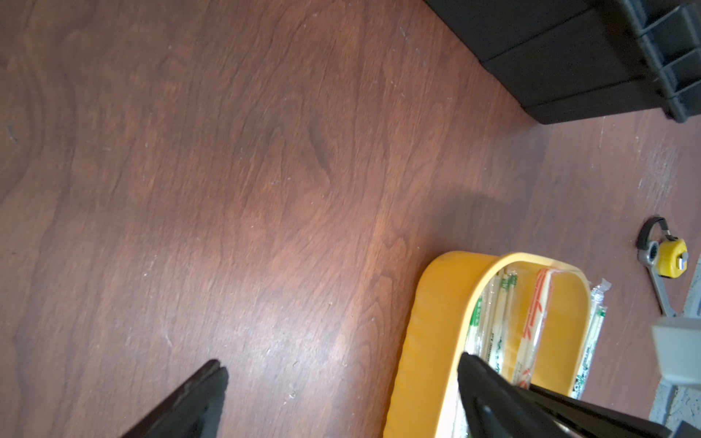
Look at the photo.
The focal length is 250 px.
**Suppose you drive the end effector forward by 39 mm. Would you still come up short of the shallow yellow plastic tray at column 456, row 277?**
yep

**Please report the left/right offset of the shallow yellow plastic tray from the gripper. (in mm)**
right by 86 mm

